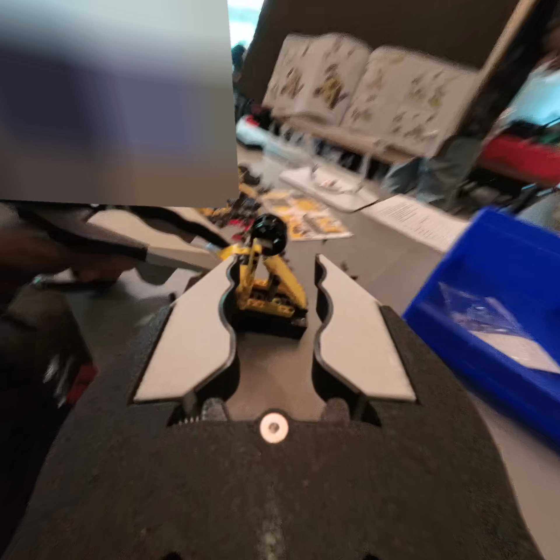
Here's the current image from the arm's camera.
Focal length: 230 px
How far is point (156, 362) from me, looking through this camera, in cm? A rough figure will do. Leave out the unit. 7
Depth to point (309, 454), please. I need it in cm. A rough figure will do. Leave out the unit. 5
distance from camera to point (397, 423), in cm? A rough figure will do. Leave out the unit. 6
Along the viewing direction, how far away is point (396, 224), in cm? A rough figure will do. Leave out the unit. 51
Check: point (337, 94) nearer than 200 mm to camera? no
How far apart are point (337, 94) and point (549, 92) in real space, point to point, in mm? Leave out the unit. 2791
